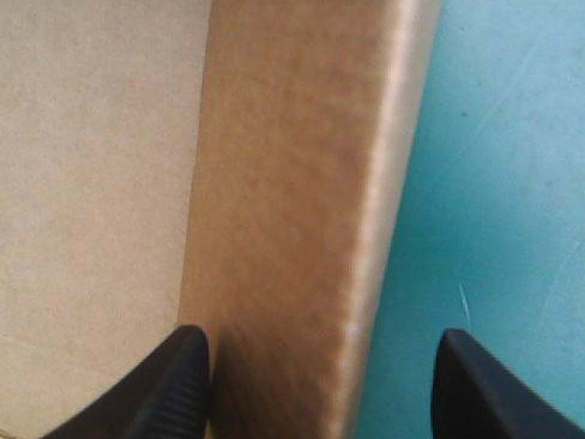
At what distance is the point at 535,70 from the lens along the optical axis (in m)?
0.161

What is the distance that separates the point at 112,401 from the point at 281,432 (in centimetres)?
2.8

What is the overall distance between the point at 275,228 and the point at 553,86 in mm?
99

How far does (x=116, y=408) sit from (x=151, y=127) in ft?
0.386

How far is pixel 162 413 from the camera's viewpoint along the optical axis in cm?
9.2

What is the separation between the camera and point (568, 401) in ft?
0.572

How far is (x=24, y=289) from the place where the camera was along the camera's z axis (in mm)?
210

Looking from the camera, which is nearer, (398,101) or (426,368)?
(398,101)

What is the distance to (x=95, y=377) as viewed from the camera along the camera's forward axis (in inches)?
8.27

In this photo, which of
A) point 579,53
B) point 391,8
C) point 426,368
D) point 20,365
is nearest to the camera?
point 391,8

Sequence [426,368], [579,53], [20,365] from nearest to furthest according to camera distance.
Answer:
1. [579,53]
2. [426,368]
3. [20,365]

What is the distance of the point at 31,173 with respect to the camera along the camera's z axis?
0.660 ft

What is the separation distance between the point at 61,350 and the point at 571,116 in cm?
18.0

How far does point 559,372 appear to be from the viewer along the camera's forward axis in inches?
6.83

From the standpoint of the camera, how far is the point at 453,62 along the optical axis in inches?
6.51

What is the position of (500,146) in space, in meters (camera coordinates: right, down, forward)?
(0.059, -0.021, 0.166)

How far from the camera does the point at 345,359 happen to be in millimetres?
86

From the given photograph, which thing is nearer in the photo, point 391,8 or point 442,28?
point 391,8

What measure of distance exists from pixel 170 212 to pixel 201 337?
0.086 m

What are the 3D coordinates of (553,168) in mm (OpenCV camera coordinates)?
(73, -14, 164)

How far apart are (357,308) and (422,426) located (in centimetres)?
11.9

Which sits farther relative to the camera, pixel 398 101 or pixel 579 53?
pixel 579 53

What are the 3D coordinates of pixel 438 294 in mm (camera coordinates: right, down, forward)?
(44, 23, 178)
